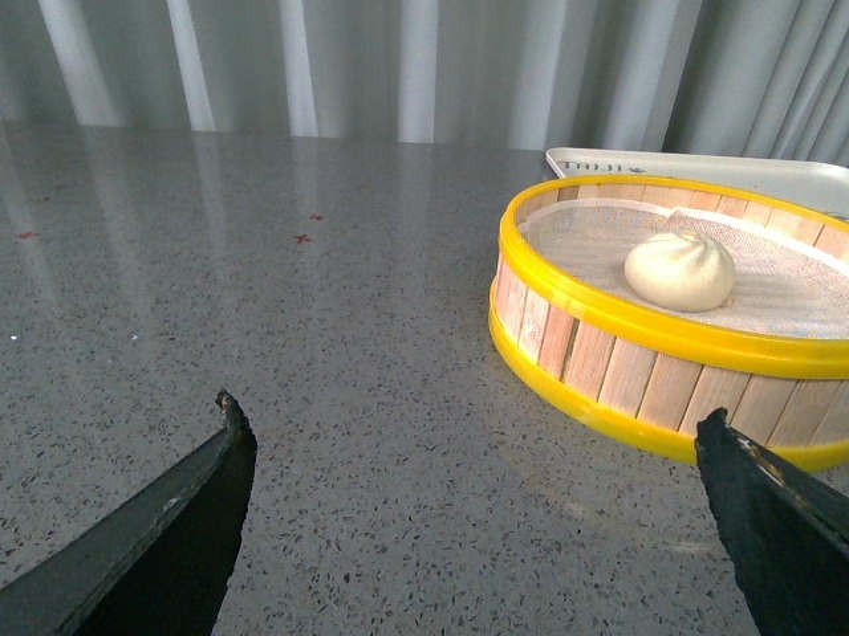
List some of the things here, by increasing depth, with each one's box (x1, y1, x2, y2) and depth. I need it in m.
1. round wooden steamer basket: [490, 175, 849, 470]; 0.224 m
2. white plastic tray: [547, 148, 849, 220]; 0.654 m

